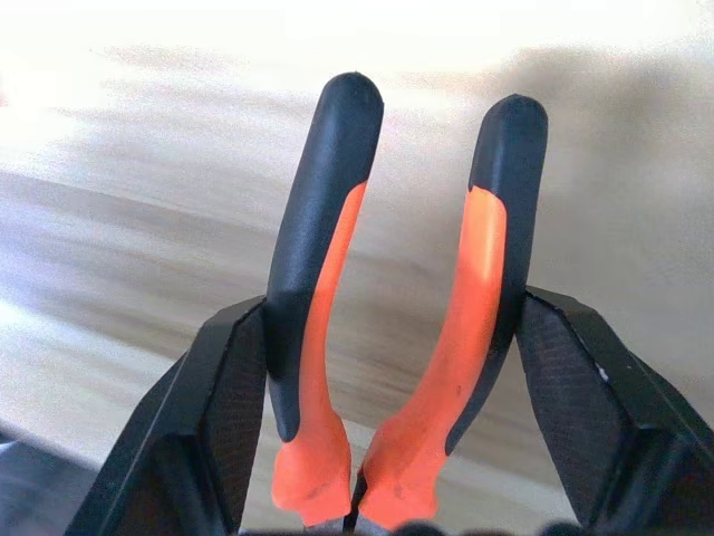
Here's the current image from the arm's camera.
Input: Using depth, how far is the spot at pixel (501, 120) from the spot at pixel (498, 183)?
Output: 1.3 centimeters.
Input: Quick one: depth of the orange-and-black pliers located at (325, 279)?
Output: 8.4 centimeters.
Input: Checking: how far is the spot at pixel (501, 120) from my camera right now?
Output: 8.5 centimeters.
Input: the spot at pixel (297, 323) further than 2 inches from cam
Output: Yes.
